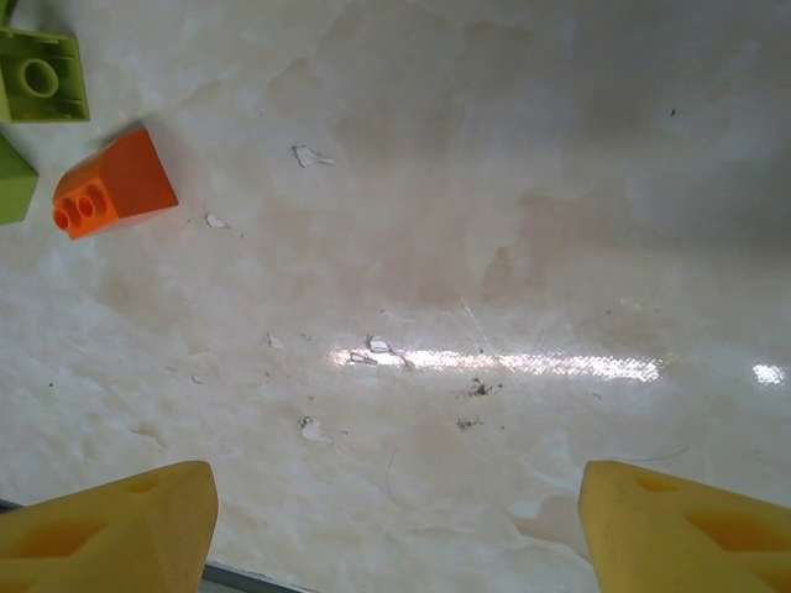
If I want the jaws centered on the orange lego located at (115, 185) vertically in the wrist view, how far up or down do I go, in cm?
3.4cm up

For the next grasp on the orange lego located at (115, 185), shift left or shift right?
Left

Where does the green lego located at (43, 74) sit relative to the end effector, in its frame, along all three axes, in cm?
13.5cm to the left, 7.1cm up and 13.6cm forward

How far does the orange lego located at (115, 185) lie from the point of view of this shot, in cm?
Roughly 17.5cm

